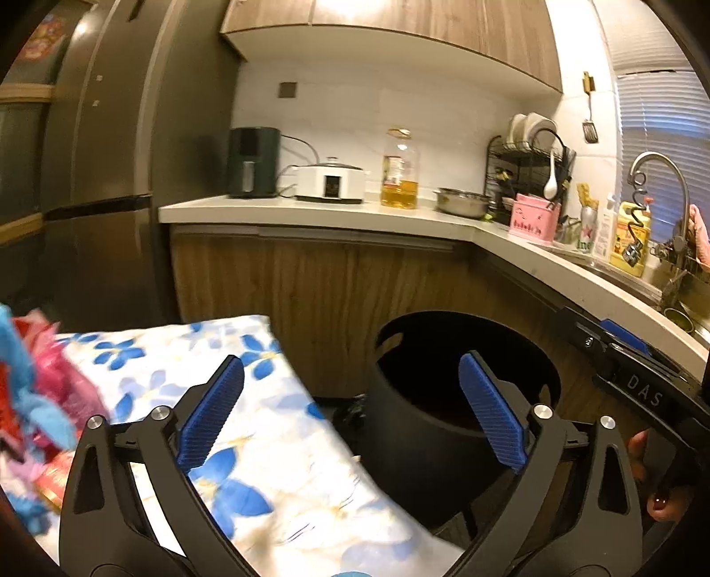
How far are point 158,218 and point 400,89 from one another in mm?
1204

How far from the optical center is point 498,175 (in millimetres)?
1157

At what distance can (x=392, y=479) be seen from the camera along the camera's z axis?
0.760ft

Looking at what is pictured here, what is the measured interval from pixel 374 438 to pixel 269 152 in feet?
3.544

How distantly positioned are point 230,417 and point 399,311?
26.62 inches

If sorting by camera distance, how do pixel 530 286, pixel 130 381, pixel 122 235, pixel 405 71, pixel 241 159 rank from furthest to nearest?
pixel 405 71
pixel 241 159
pixel 122 235
pixel 530 286
pixel 130 381

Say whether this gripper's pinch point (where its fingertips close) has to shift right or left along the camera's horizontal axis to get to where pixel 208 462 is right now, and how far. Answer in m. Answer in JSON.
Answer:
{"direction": "left", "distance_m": 0.131}

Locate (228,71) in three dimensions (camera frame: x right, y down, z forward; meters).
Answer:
(-0.571, -0.977, 0.864)

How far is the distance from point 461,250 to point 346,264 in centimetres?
36.2

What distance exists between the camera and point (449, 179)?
1.244 metres

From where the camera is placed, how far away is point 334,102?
42.93 inches

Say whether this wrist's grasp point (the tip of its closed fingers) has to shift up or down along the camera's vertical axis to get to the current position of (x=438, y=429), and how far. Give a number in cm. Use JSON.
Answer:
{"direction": "down", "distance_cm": 7.8}

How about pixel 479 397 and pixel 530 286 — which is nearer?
pixel 479 397

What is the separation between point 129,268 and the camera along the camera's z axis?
0.624 meters

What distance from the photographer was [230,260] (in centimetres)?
77.2

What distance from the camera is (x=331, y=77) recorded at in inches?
41.00

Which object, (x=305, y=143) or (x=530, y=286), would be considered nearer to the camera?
(x=530, y=286)

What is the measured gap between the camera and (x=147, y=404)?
0.715ft

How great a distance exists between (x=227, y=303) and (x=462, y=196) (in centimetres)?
100.7

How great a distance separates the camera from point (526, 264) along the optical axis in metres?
0.485

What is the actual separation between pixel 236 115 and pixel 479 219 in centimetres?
127.0

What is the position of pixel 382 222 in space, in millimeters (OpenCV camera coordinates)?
(85, -168, 744)

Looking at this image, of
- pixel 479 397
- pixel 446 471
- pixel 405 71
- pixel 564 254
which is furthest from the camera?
pixel 405 71

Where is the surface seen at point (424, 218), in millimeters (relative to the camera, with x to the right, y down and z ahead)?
(211, -188, 763)

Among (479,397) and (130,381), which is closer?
(479,397)

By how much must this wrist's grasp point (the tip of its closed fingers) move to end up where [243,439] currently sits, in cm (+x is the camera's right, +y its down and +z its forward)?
(-10.8, 12.1, 9.0)

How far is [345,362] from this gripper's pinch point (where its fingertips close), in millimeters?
829
